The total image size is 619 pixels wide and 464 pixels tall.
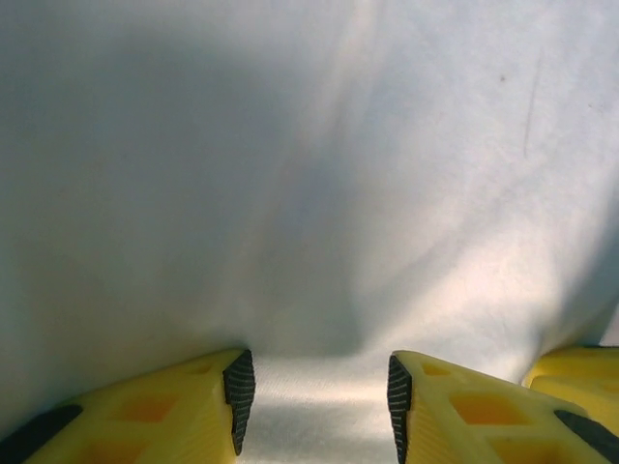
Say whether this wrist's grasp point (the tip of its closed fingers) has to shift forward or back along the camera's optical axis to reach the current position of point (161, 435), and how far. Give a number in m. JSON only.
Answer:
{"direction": "back", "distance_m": 0.037}

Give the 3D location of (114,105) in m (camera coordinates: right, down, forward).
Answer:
(-0.035, -0.022, 0.067)

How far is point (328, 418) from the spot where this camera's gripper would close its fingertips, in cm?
2.9

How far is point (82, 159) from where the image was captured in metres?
0.07

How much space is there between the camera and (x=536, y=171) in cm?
14.9

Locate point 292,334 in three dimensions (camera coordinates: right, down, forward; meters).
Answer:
(-0.004, 0.027, 0.097)

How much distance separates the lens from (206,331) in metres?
0.09

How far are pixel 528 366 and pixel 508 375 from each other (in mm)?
18

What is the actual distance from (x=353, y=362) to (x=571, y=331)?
156 mm

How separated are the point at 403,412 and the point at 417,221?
2.13 inches

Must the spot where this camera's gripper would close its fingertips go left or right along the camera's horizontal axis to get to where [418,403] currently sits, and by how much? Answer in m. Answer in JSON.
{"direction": "right", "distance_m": 0.019}

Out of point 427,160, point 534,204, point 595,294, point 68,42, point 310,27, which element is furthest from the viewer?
point 595,294

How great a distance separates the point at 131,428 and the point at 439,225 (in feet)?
0.32

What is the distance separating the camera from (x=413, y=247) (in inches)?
4.50

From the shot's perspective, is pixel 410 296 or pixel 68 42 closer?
pixel 68 42

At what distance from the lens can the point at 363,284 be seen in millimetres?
107

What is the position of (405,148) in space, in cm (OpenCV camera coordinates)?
(2.7, -2.3, 10.5)

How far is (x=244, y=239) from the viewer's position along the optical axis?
0.276 feet

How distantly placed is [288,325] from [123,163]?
54mm

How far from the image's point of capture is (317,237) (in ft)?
0.31

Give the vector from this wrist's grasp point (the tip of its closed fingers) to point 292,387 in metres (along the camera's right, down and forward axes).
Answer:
(-0.006, 0.008, 0.009)

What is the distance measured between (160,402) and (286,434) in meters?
0.05

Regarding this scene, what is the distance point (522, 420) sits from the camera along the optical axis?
61 mm

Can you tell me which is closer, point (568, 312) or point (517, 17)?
point (517, 17)

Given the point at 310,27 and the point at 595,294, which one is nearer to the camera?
the point at 310,27

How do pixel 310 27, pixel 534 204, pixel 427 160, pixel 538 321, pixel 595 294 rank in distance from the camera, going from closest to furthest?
pixel 310 27 → pixel 427 160 → pixel 534 204 → pixel 538 321 → pixel 595 294

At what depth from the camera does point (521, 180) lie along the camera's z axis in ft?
0.47
